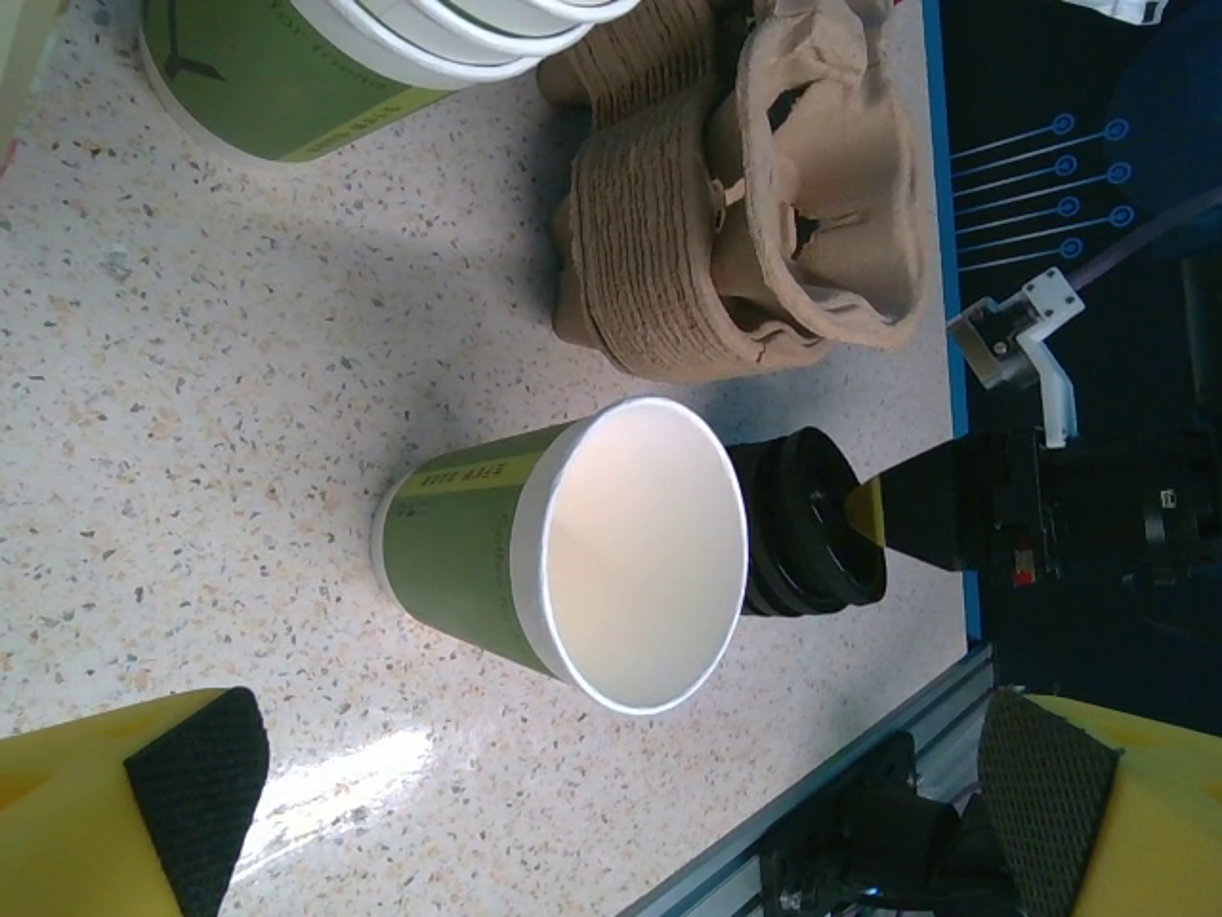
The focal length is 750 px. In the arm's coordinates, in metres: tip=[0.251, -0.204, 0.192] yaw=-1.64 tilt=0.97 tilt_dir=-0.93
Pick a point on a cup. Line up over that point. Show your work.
Cup: at (470, 554)
Spot straight below the gripper: (165, 612)
Error right in the image ~ 0.055 m
Error up in the image ~ 0.018 m
Image right, in the arm's axes = (cos(yaw), sin(yaw)) = (cos(-1.64), sin(-1.64)) = (-0.069, -0.998)
Image up, in the arm's axes = (-sin(yaw), cos(yaw)) = (0.998, -0.069)
Move = error right * image right + error up * image up = 0.055 * (-0.069, -0.998) + 0.018 * (0.998, -0.069) = (0.014, -0.056) m
Target = tip + move = (0.251, -0.204) + (0.014, -0.056) = (0.265, -0.260) m
Distance to move = sqrt(0.014**2 + (-0.056)**2) = 0.058 m
Lined up before moving (within 0.02 m)? 0.058 >= 0.02, so no
